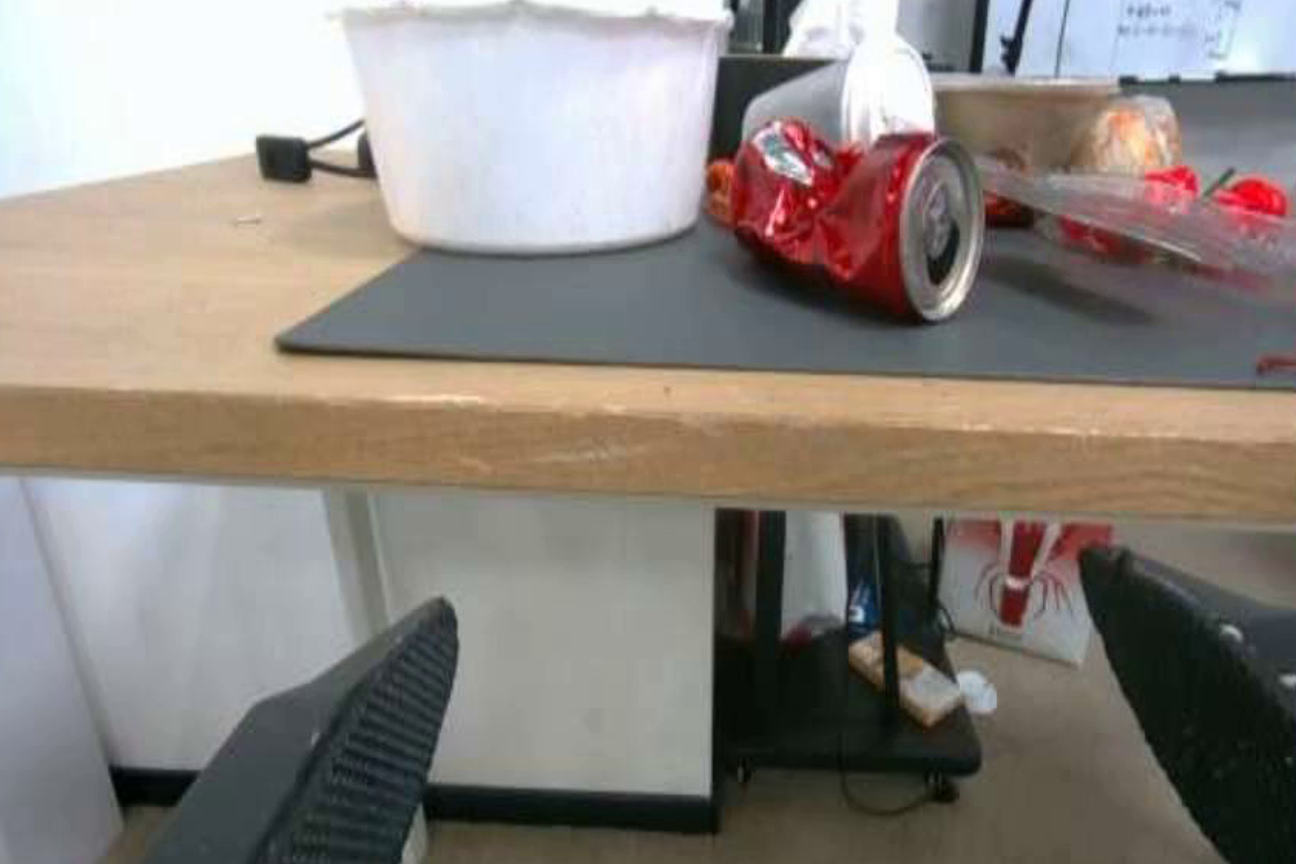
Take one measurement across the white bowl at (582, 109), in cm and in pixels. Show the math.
Real span ≈ 18.2 cm
Opposite edges: (368, 131), (713, 97)
Span in pixels = √((713 − 368)² + (131 − 97)²) = 347 px
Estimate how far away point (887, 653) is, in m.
1.169
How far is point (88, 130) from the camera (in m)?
0.822
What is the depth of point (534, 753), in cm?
109.8
